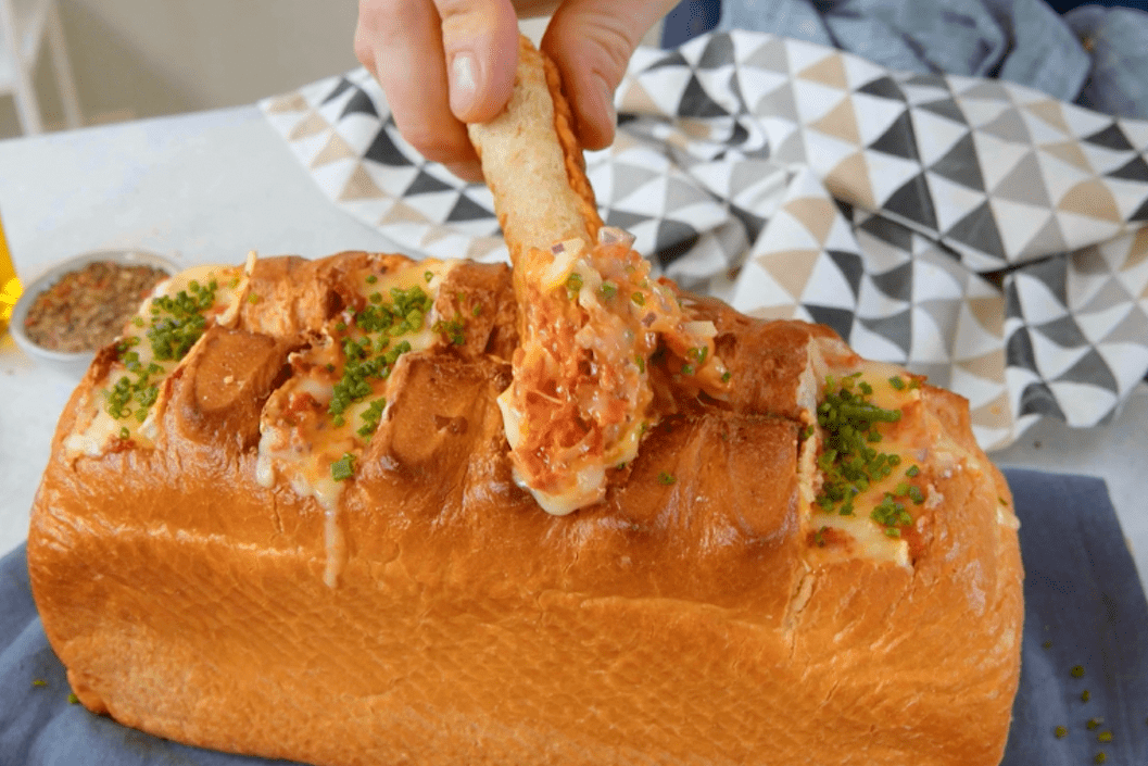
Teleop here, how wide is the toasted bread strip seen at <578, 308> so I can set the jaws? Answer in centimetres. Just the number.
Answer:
3.6
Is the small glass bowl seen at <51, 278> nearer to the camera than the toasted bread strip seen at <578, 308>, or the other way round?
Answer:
toasted bread strip
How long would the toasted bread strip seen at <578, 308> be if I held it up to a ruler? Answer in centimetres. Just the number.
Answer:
10.7
